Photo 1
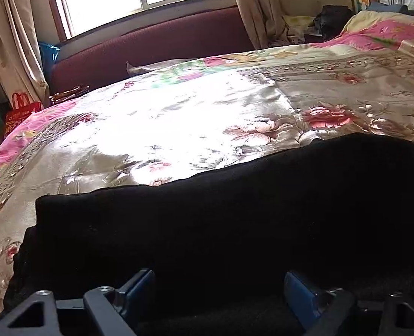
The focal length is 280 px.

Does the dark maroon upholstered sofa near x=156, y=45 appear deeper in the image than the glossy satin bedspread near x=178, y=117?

Yep.

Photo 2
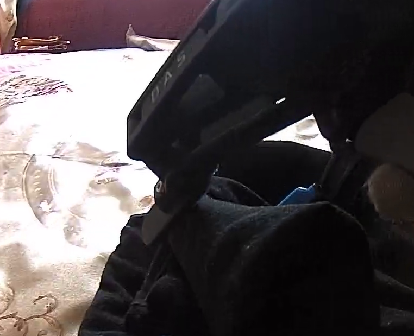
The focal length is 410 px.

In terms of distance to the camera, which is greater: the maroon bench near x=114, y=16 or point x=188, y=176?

The maroon bench near x=114, y=16.

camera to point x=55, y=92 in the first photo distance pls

Around 192.6 cm.

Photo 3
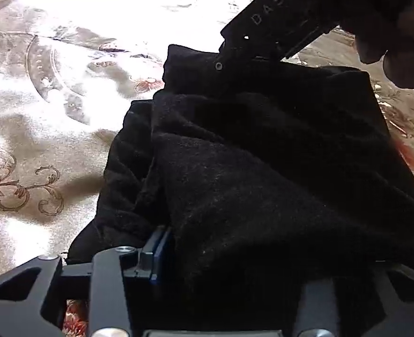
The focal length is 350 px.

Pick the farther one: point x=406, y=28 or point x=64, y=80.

Point x=64, y=80.

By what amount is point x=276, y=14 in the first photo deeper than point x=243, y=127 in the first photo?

Around 149.6 cm.

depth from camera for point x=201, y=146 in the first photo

Around 39.0 cm.

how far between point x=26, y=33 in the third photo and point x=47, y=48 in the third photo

Around 5.3 cm.

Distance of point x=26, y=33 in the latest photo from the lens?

Around 37.0 cm.

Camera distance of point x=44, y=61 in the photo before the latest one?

Around 114.9 cm.

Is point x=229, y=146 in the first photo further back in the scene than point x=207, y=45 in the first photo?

Nope.

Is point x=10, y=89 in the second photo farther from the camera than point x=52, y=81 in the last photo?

Yep.

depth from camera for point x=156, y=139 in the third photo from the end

Around 44.1 cm.

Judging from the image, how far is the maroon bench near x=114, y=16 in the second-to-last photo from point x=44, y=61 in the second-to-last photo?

Around 103.0 cm.

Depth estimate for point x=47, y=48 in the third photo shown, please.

Around 35.6 cm.

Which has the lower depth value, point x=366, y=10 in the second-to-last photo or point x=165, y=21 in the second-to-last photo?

Point x=366, y=10 in the second-to-last photo.

